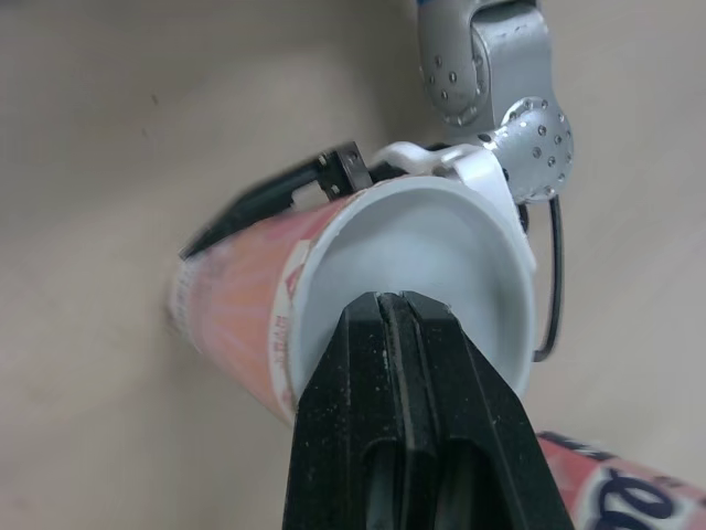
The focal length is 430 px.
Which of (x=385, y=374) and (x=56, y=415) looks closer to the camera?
(x=385, y=374)

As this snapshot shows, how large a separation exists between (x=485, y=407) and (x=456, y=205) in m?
0.054

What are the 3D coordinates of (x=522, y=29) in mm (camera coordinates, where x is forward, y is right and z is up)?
(196, 77, 108)

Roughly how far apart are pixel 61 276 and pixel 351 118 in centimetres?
15.6

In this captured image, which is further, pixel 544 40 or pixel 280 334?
pixel 544 40

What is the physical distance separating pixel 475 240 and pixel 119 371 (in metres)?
0.162

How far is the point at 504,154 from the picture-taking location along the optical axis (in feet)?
0.675

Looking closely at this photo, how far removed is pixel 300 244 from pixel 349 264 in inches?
0.47

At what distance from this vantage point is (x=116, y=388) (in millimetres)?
187

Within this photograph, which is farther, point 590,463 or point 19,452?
point 590,463

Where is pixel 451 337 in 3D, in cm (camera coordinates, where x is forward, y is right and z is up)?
(7.2, 1.6, -1.2)

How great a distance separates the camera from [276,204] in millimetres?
164

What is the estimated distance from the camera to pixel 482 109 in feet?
0.678

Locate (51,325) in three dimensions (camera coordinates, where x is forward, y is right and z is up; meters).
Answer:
(0.175, -0.123, -0.024)

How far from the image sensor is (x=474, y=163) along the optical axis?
0.499 feet

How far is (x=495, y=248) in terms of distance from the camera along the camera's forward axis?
0.110 meters

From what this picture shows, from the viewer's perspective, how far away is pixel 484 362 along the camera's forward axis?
0.224ft

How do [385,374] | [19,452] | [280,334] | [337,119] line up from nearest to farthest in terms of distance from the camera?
[385,374] < [280,334] < [19,452] < [337,119]

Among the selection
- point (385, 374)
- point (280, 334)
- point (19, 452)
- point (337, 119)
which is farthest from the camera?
point (337, 119)

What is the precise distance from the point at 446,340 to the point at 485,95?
0.545ft

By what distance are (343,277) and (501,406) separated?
0.044m

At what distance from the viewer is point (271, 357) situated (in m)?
0.089

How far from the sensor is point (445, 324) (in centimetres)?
7.5
